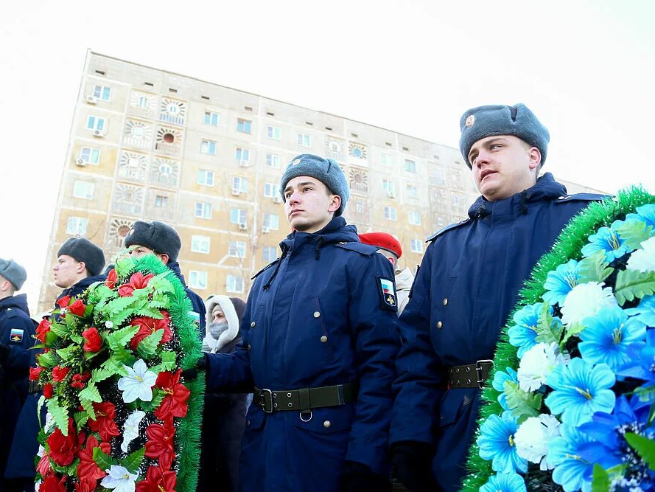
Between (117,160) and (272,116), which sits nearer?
(117,160)

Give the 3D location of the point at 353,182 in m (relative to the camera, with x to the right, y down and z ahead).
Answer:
(1.38, -3.42, 27.10)

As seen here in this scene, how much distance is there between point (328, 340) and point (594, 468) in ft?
5.43

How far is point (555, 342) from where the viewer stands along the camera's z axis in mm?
1339

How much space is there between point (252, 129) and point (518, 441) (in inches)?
1038

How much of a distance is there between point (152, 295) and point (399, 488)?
1994 millimetres

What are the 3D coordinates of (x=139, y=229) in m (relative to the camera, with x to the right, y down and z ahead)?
(-1.67, -0.15, 4.40)

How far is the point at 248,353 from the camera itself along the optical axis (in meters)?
3.09

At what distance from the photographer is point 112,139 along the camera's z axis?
22970 mm

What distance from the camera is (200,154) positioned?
24.6m

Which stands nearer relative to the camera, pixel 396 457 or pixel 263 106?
pixel 396 457

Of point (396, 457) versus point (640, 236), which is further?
point (396, 457)

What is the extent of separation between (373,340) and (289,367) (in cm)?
45

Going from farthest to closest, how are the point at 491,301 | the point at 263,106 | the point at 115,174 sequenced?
1. the point at 263,106
2. the point at 115,174
3. the point at 491,301

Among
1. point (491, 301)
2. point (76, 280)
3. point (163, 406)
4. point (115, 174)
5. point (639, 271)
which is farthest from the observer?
point (115, 174)

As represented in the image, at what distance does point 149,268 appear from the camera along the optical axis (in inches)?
121

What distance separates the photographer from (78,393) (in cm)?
255

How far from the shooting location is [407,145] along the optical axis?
30.0 meters

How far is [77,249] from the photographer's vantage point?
5149mm

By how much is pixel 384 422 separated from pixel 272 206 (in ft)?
76.4

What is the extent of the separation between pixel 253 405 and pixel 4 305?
4.22 metres

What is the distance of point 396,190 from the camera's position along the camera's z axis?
93.0 feet

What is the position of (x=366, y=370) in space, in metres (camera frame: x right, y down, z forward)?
(0.19, 0.62, 2.51)
